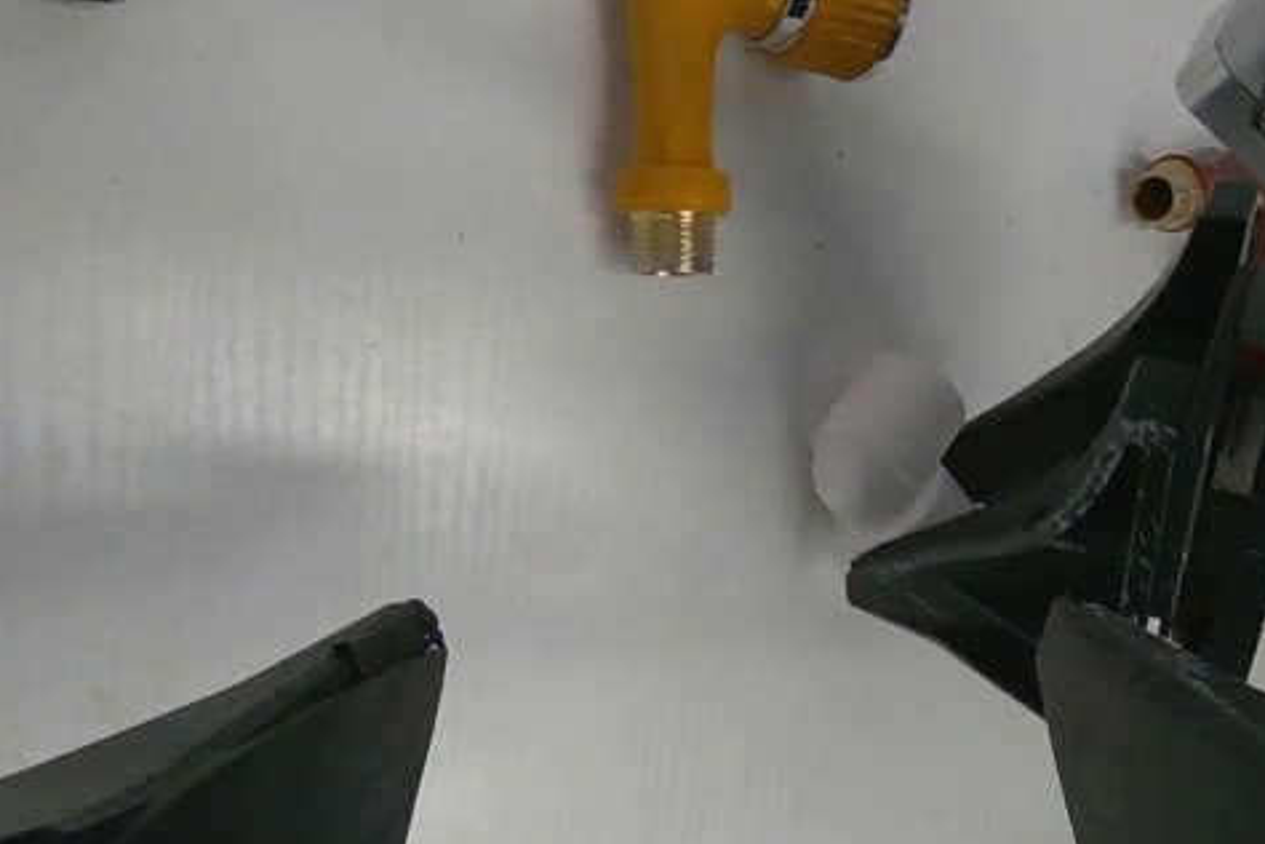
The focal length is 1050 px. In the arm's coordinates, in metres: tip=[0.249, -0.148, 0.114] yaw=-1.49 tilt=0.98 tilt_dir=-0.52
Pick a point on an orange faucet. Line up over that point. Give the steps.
Orange faucet: at (705, 9)
Spot straight below the gripper: (432, 535)
Gap right in the image ≈ 0.056 m
Gap up in the image ≈ 0.115 m
Image right, in the arm's axes = (cos(yaw), sin(yaw)) = (cos(-1.49), sin(-1.49)) = (0.081, -0.997)
Image up, in the arm's axes = (-sin(yaw), cos(yaw)) = (0.997, 0.081)
Move = gap right × image right + gap up × image up = 0.056 × (0.081, -0.997) + 0.115 × (0.997, 0.081) = (0.119, -0.047) m
New position = tip + move = (0.249, -0.148) + (0.119, -0.047) = (0.368, -0.195) m
Length of the move = √(0.119² + (-0.047)²) = 0.128 m
Lined up before the move (within 0.02 m)? 0.128 ≥ 0.02, so no
